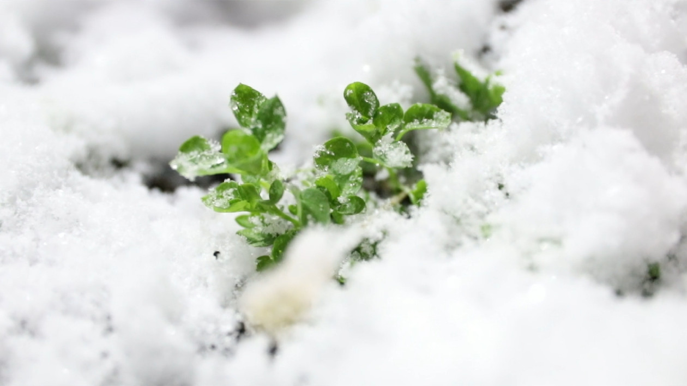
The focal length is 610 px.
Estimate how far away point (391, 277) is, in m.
0.12
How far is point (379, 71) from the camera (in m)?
0.18
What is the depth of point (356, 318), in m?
0.12
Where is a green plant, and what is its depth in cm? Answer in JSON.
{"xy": [314, 185], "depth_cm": 13.9}
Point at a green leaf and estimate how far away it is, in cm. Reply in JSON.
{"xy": [200, 158], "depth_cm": 12.9}
